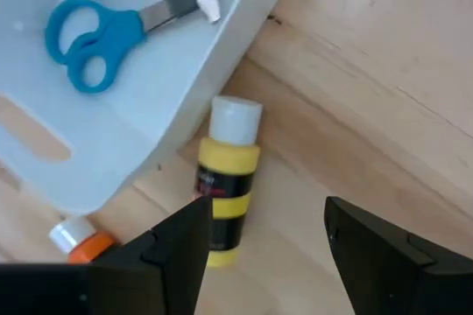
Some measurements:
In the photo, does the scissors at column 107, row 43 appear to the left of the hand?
yes
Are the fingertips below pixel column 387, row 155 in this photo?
Yes.
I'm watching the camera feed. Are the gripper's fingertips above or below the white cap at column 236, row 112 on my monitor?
The gripper's fingertips appear below the white cap at column 236, row 112 in the shot.
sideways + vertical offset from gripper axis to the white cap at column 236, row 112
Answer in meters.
Shift 0.014 m to the left and 0.028 m up.
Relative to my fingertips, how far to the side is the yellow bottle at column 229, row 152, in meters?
Looks like 0.017 m to the left.
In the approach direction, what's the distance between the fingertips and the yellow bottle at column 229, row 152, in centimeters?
About 4.3 cm, forward only.
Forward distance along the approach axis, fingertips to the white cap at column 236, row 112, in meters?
Around 0.045 m forward.
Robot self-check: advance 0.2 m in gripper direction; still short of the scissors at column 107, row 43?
no
